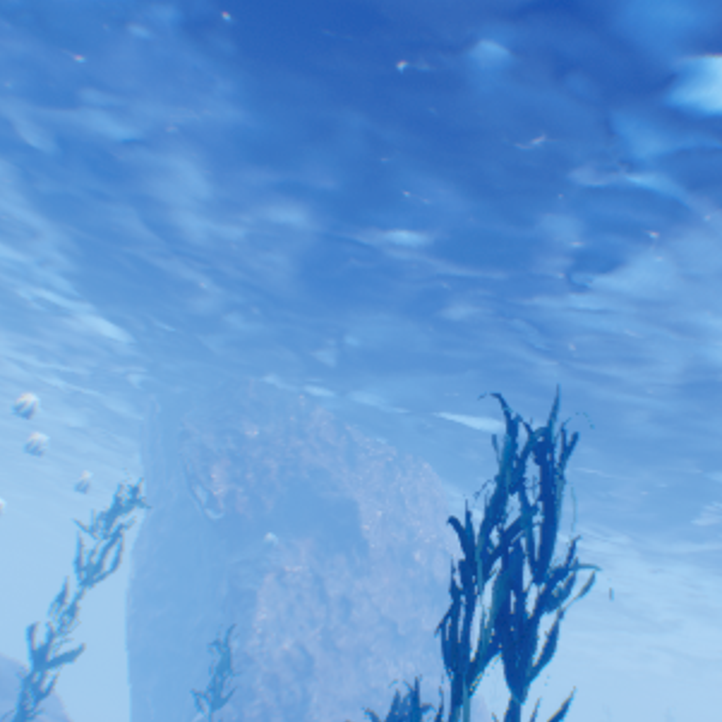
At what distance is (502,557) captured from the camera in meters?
6.47

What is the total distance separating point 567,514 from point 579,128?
18.5 meters

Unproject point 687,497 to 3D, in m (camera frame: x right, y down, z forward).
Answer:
(9.84, 4.14, 21.68)

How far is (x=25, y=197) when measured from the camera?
1713 centimetres

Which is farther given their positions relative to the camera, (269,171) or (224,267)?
(224,267)

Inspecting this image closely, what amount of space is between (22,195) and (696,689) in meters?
68.0

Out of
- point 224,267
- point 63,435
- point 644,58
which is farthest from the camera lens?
point 63,435

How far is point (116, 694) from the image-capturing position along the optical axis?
7801 cm

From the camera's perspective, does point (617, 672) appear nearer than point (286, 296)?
No

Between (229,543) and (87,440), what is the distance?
15401 mm

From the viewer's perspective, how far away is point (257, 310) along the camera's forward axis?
61.3 feet

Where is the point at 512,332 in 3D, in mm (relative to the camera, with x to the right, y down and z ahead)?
(3241, -535, 16065)

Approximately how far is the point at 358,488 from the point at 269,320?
6.92 metres

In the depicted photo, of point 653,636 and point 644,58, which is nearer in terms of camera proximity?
point 644,58

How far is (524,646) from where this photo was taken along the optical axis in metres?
6.31

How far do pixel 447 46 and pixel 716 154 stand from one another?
151 inches

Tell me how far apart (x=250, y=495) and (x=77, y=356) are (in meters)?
7.49

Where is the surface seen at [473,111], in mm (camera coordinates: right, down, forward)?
(1633, -3369, 11038)

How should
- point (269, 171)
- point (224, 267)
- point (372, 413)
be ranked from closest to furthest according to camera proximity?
point (269, 171) < point (224, 267) < point (372, 413)

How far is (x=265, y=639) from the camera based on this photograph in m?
19.1

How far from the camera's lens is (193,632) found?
23713mm

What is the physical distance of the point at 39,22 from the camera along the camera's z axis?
12.3 metres

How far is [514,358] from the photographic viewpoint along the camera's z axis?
56.0ft
